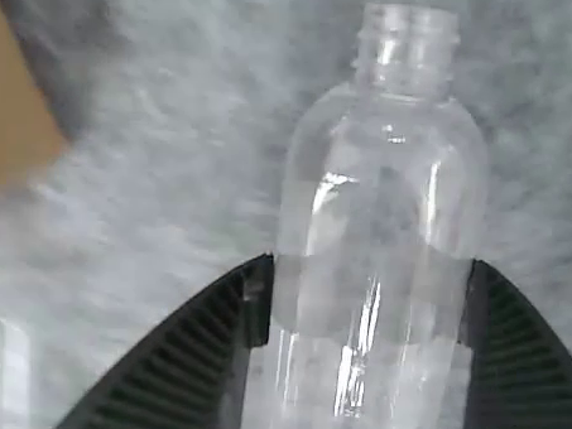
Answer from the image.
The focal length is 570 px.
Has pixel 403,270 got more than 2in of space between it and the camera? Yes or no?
yes
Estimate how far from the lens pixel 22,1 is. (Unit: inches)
5.5
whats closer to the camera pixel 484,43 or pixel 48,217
pixel 484,43
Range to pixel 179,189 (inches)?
5.9
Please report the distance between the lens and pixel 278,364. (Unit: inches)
5.6
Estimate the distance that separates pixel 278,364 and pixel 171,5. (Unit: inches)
3.5
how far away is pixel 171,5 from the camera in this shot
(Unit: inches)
5.3
